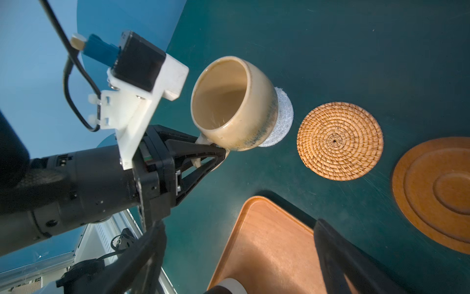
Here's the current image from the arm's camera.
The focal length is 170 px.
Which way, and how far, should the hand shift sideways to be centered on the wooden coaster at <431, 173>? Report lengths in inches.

Right: 8.8 in

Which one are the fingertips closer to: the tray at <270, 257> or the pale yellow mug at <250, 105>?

The pale yellow mug

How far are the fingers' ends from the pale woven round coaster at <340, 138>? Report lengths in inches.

8.4 in

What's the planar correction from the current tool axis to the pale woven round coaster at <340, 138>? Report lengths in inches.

Right: 6.0 in, then down: 0.9 in

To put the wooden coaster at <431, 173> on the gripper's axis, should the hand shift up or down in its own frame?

Down

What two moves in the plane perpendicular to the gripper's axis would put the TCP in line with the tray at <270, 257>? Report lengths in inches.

Right: 2.2 in, then down: 7.5 in

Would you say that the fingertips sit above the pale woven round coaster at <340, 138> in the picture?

No

